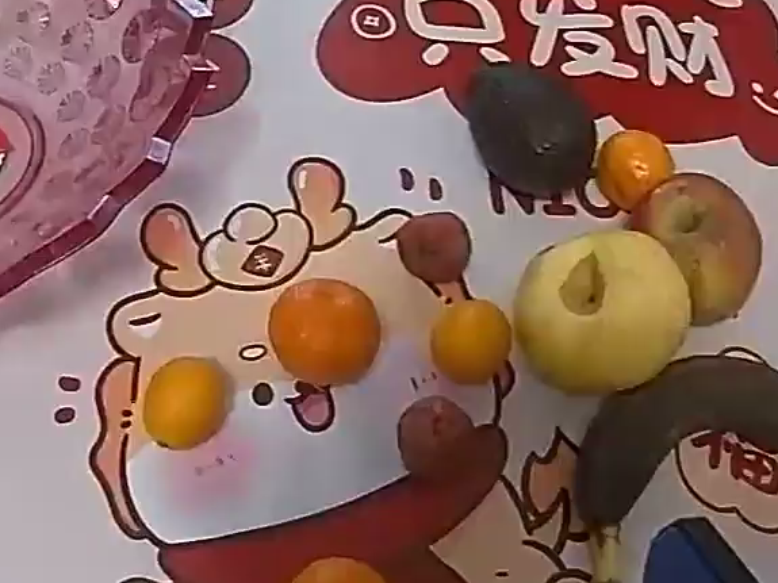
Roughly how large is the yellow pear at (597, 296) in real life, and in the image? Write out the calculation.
Real size ≈ 6.3 cm
Endpoints: (583, 237), (621, 389)
Apparent size = √((621 − 583)² + (389 − 237)²) = 157 px
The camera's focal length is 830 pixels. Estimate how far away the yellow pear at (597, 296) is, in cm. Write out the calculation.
Depth = focal length × real size / apparent size = 830 × 6.3 / 157 = 33.3 cm
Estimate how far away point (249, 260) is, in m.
0.379
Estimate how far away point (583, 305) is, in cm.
31.4
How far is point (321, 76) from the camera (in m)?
0.439
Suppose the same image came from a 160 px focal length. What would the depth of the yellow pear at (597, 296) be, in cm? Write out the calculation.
Depth = focal length × real size / apparent size = 160 × 6.3 / 157 = 6.4 cm
